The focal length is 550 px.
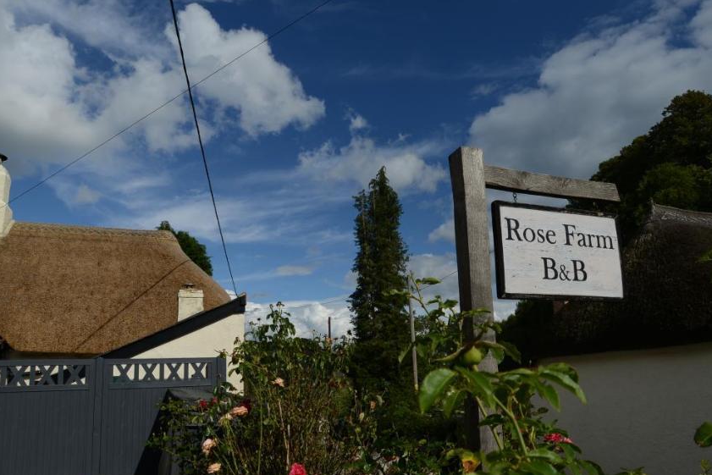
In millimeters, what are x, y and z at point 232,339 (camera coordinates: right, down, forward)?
(-2611, 2155, 11459)

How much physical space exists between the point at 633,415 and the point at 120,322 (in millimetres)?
11231

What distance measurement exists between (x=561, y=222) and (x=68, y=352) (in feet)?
42.2

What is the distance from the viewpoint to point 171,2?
6047mm

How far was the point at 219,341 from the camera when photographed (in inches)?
452

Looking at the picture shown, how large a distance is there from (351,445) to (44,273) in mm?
13530

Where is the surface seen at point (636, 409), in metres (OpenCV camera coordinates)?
(4.00, 2.48, 7.96)

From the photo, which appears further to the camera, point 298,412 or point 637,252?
point 637,252

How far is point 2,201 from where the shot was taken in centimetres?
1575

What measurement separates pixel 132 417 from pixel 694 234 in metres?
9.25

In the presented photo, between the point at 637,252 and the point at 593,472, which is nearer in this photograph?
the point at 593,472

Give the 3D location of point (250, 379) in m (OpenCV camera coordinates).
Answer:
(-0.79, 1.06, 4.04)

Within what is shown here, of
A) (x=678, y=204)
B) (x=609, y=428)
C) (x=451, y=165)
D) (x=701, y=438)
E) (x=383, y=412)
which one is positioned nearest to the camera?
(x=701, y=438)

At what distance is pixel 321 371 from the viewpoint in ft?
13.1

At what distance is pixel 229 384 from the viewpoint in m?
4.05

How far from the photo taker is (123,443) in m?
8.63

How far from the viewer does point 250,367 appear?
3.89 meters

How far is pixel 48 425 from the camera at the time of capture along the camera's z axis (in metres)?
8.27

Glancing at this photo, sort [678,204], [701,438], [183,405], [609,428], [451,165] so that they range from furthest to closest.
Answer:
[678,204], [609,428], [183,405], [451,165], [701,438]

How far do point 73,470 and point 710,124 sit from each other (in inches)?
1103

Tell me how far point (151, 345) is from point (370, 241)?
27157 millimetres

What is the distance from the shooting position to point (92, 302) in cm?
1373

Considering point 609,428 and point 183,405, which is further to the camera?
point 609,428
